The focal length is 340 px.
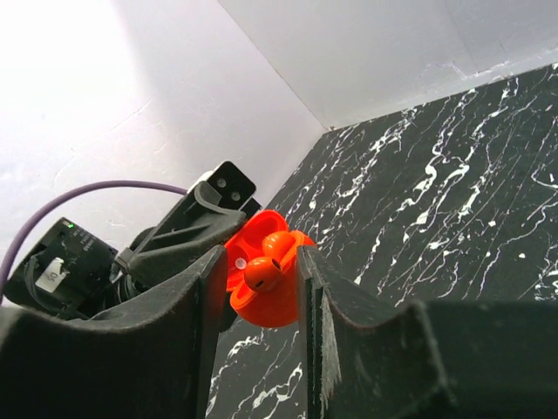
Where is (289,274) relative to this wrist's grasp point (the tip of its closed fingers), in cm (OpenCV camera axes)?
(1.3, 1.1, 0.8)

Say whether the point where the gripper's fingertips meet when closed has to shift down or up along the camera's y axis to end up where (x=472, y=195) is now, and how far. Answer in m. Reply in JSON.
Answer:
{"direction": "up", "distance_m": 0.036}

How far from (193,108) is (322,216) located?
369 millimetres

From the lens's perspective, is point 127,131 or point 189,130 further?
point 189,130

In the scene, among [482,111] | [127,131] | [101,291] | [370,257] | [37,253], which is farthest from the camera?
[127,131]

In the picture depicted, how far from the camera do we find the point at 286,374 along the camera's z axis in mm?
371

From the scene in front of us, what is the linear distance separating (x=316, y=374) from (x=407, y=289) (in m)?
0.271

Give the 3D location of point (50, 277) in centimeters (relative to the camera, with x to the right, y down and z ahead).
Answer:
(-16.9, 4.7, 25.0)

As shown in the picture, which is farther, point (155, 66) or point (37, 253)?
point (155, 66)

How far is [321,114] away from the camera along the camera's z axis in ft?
2.743

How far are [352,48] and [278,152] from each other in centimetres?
27.8

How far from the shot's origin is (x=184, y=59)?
707 mm

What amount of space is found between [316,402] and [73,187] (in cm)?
65.7

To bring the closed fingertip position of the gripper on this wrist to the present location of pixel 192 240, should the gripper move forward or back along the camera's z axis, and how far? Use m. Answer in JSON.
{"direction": "forward", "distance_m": 0.058}

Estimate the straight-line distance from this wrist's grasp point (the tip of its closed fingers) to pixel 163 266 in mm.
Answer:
77

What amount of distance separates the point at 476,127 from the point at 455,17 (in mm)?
175

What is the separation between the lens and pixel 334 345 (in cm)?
6.8

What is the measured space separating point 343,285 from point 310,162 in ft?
2.245

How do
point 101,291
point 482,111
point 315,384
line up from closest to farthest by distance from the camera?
point 315,384 < point 101,291 < point 482,111

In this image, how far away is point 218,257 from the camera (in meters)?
0.127

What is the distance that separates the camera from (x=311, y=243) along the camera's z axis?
0.163 metres

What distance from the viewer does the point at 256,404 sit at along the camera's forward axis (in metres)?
0.370

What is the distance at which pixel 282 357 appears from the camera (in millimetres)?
394

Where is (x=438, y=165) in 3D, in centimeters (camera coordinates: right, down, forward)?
(20.4, -6.1, 44.1)

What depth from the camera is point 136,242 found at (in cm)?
26.2

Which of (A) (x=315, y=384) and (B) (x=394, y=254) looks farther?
(B) (x=394, y=254)

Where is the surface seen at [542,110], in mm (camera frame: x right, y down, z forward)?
(292, -114, 377)
